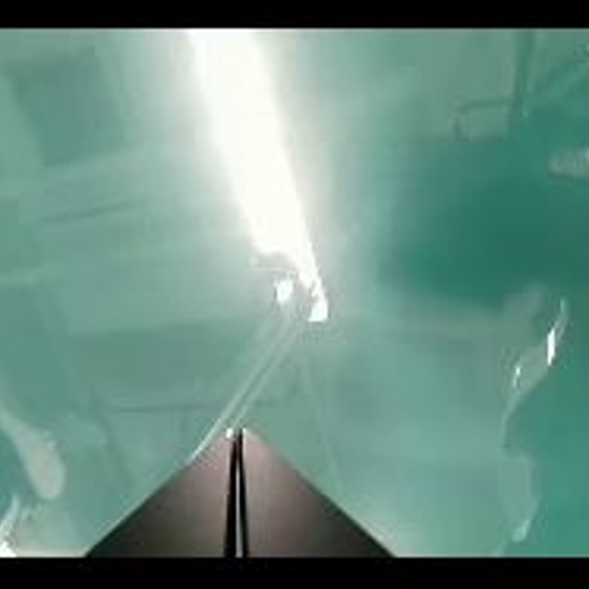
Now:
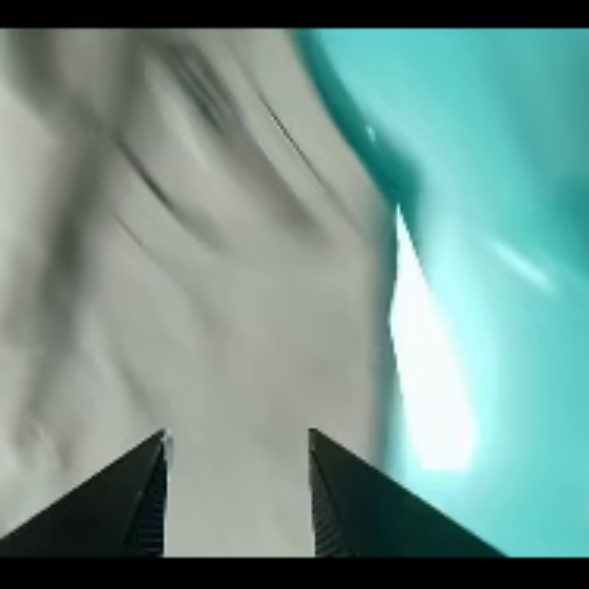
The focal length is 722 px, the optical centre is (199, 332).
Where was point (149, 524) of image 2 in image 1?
on the gripper
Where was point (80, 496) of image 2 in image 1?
on the gripper
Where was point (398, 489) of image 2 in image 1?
on the gripper
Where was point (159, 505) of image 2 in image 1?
on the gripper
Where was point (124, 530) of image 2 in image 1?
on the gripper
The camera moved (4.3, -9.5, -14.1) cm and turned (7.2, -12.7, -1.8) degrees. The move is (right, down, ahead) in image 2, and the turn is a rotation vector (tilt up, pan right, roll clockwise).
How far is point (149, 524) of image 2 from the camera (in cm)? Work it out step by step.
Same point in image 1: it moves with the camera, so can't triangulate
Depth: about 14.3 cm
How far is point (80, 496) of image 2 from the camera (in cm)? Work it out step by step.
Same point in image 1: it moves with the camera, so can't triangulate
Depth: about 12.8 cm
